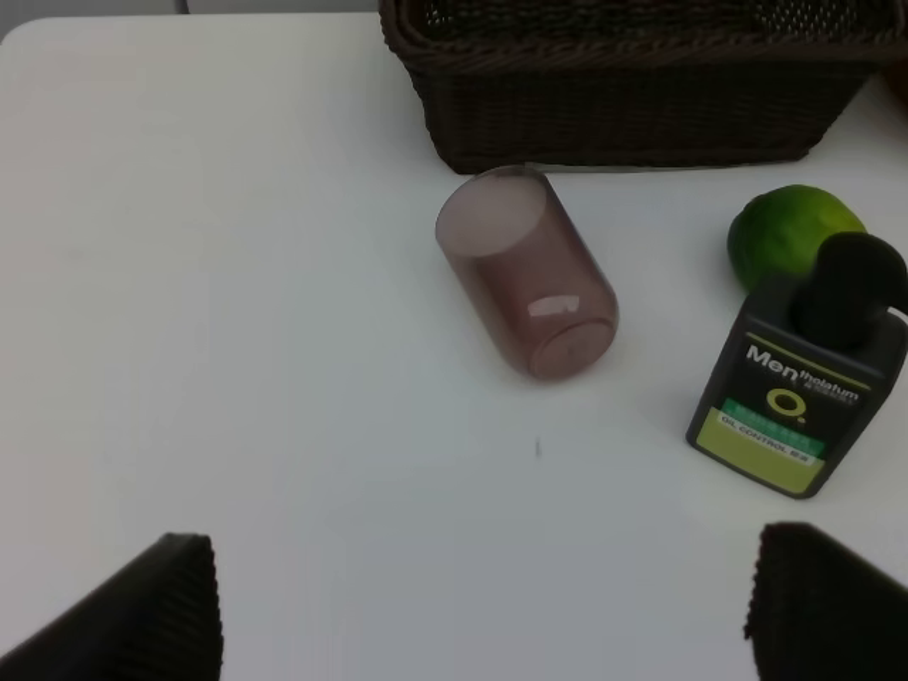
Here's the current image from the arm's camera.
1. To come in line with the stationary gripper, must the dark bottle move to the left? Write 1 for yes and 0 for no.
1
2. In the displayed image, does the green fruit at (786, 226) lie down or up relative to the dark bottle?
up
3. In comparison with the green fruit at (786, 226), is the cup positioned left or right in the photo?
left
